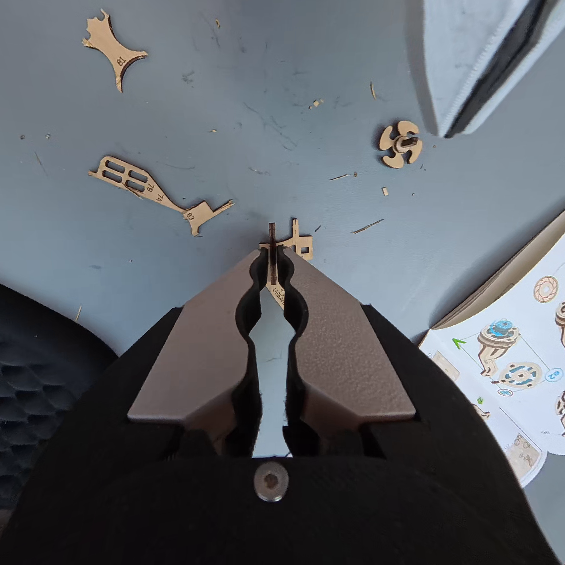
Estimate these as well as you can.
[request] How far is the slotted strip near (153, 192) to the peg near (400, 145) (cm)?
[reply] Around 12.6 cm.
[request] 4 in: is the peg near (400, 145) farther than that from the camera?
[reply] Yes.
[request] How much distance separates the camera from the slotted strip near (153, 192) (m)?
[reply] Around 0.145 m.
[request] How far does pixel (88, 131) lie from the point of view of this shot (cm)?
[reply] Around 13.7 cm.
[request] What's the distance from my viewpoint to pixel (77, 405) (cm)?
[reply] Around 6.6 cm.
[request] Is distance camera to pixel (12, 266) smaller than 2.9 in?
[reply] No.
